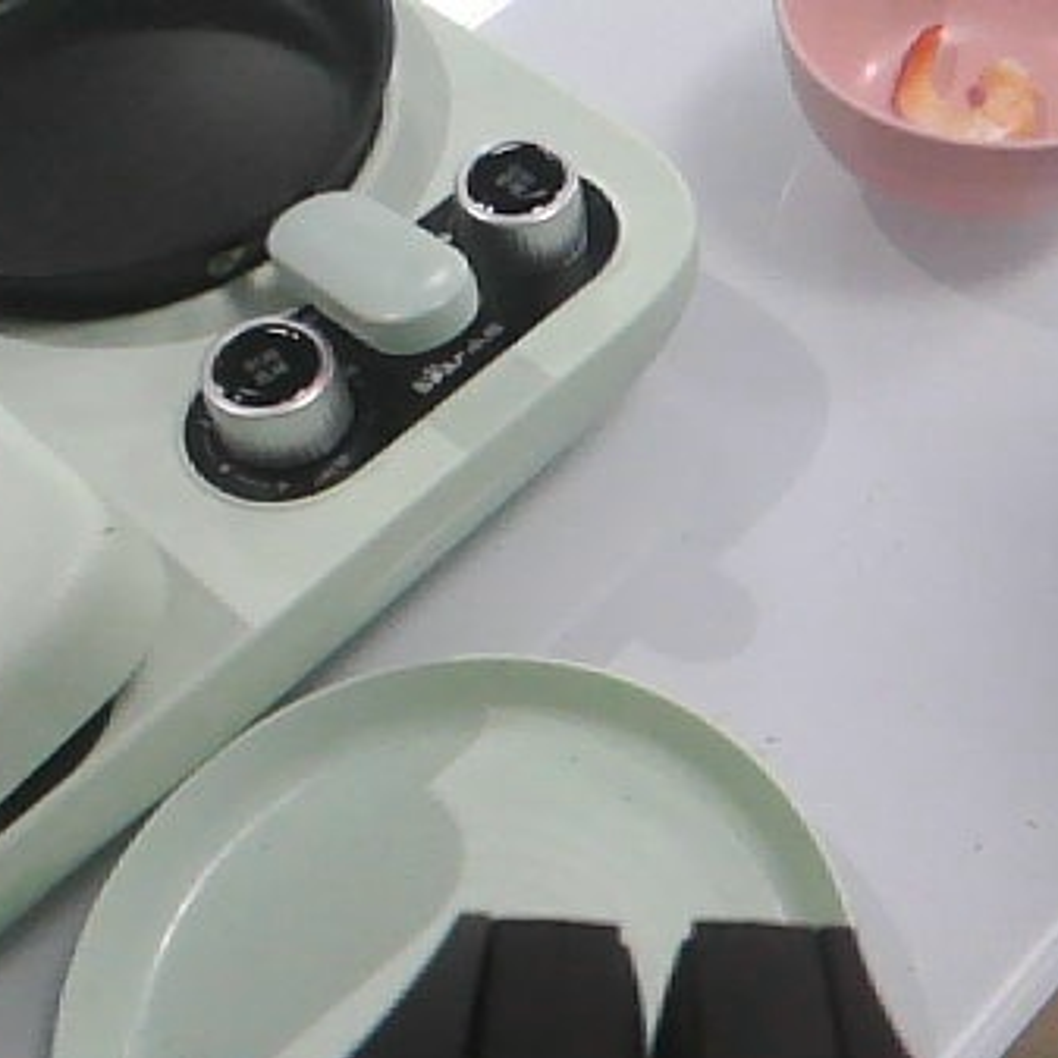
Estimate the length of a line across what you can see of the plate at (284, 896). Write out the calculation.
Real size ~ 17.2 cm
Edge pixels: (57, 1033), (738, 748)
Apparent size = sqrt((738 - 57)**2 + (1033 - 748)**2) = 738 px
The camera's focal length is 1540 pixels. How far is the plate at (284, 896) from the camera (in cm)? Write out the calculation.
Depth = focal length * real size / apparent size = 1540 * 17.2 / 738 = 35.9 cm
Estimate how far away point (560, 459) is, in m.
0.454
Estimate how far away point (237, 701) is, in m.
0.371
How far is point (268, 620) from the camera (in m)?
0.361
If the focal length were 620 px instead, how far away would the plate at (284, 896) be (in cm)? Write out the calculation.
Depth = focal length * real size / apparent size = 620 * 17.2 / 738 = 14.4 cm
